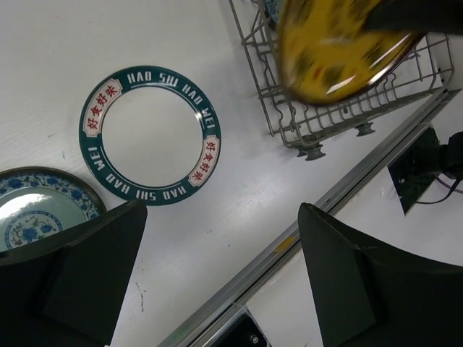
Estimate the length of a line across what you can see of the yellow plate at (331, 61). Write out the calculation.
Physical span ≈ 10.1 cm
Edges: (278, 52), (407, 52)
Apparent span = 407 - 278 = 129 px
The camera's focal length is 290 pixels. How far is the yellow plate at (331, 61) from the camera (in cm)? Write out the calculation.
Depth = focal length · physical span / apparent span = 290 · 10.1 / 129 = 22.7 cm
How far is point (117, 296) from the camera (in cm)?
11.8
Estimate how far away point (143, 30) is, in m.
0.371
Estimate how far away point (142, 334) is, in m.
0.367
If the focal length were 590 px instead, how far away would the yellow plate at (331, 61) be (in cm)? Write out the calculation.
Depth = focal length · physical span / apparent span = 590 · 10.1 / 129 = 46.2 cm
